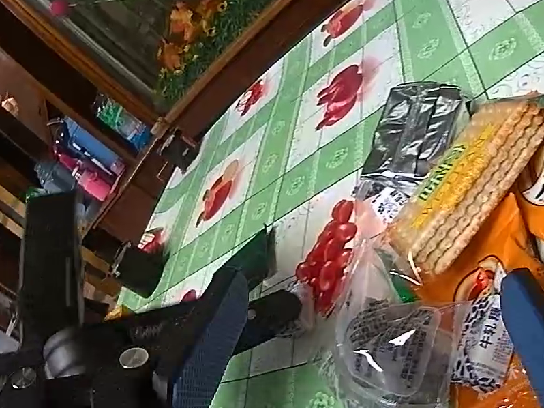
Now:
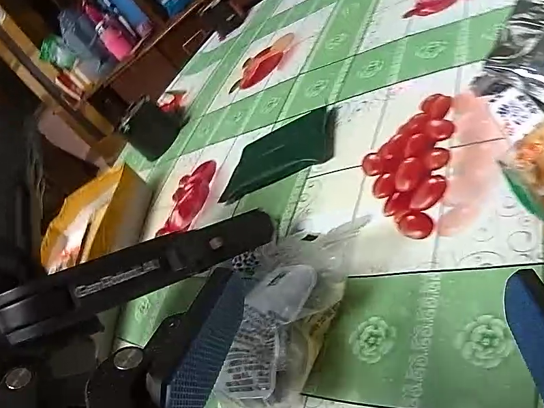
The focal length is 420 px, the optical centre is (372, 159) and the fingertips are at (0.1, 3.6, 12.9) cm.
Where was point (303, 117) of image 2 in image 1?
[252, 240]
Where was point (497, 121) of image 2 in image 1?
[379, 218]
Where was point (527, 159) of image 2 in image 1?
[387, 239]
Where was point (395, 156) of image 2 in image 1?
[318, 262]
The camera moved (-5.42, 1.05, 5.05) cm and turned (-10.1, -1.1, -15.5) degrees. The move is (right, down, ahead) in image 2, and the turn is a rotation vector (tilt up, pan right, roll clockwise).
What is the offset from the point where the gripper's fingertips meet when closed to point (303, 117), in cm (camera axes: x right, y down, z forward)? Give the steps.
Same point in image 1: (252, 240)
Lens distortion: too large to triangulate
Depth ~ 29.6 cm
Right of the camera = (x - centre x) * depth / focal length = (303 - 372) * 29.6 / 420 = -4.9 cm
Down from the camera = (y - centre y) * depth / focal length = (117 - 159) * 29.6 / 420 = -3.0 cm
Offset = (right, down, depth) - fingertips = (-4.9, -3.0, 29.6) - (0.1, 3.6, 12.9) = (-5.0, -6.6, 16.7) cm
Would the fingertips close on that exact spot? no
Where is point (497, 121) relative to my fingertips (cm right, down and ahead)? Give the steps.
Same point in image 1: (379, 218)
Lens distortion: small
Without the rotation = (379, 218) rotated by (10.1, 1.1, 15.5) degrees = (381, 145)
Parallax in x = 381 - 497 = -116 px
Pixels from centre = 381 - 372 = 9 px
Depth = (focal length * move right - pixels from centre * move ahead) / parallax = (420 * (-5.42) - 9 * 5.05) / (-116) = (-2276.4 - 45.45) / (-116) = -2321.85 / (-116) = 20.0 cm
Right of the camera ~ 6.2 cm
Down from the camera ~ -1.9 cm
Offset = (right, down, depth) - fingertips = (6.2, -1.9, 20.0) - (0.1, 3.6, 12.9) = (6.1, -5.5, 7.1) cm
Would the fingertips close on that exact spot? no
